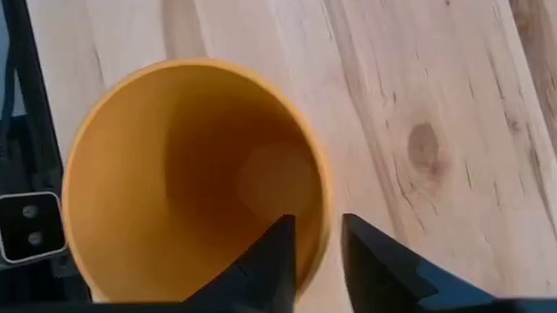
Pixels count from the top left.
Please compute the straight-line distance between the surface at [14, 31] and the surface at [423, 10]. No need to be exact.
0.31 m
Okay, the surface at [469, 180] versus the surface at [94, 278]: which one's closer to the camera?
The surface at [94, 278]
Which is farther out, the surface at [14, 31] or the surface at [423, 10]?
The surface at [14, 31]
